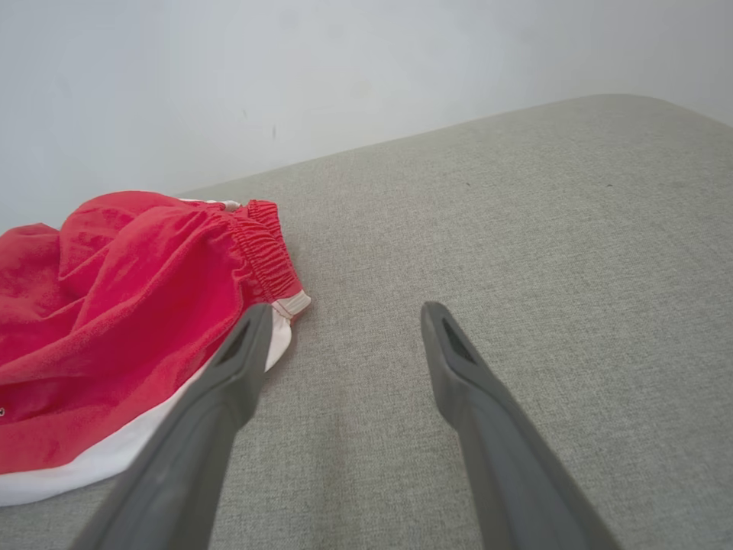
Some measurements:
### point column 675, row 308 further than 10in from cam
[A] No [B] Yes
[A]

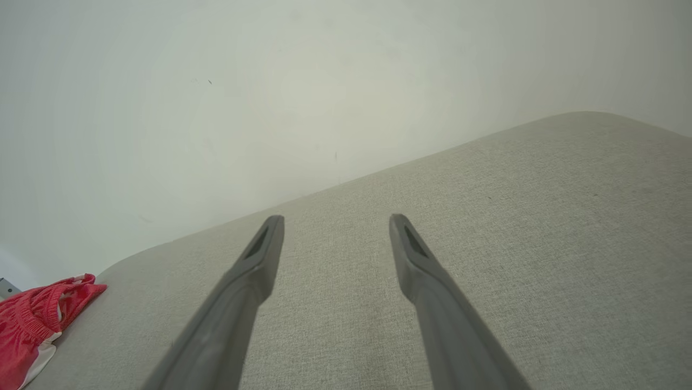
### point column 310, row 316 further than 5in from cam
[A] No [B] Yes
[B]

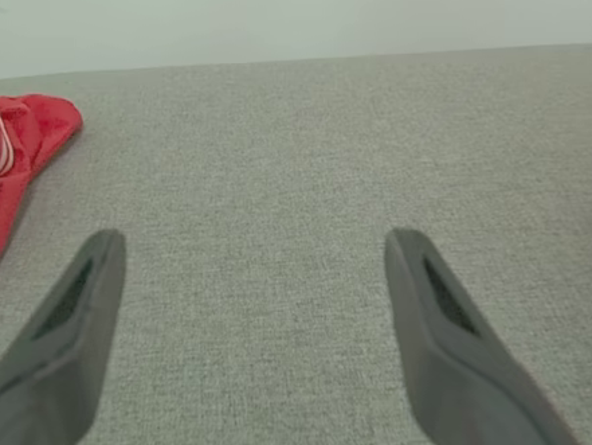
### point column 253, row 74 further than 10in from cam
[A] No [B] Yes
[B]

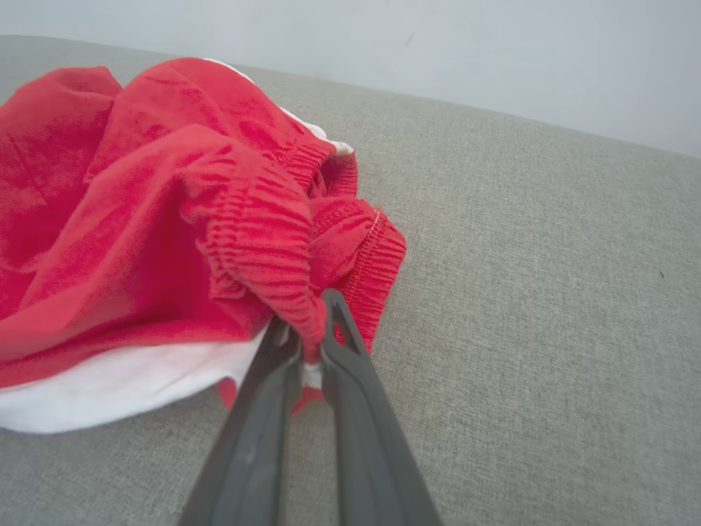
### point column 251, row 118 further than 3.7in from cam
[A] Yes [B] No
[A]

